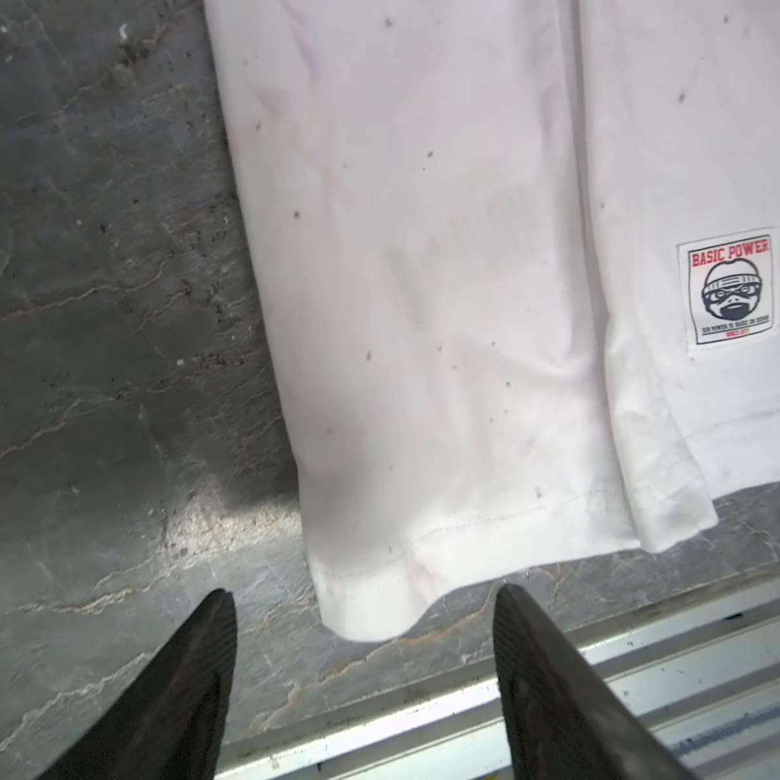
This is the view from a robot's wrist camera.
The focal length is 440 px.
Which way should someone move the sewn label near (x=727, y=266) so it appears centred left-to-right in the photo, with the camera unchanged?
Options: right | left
left
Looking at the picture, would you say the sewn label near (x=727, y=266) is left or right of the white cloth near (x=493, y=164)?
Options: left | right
right
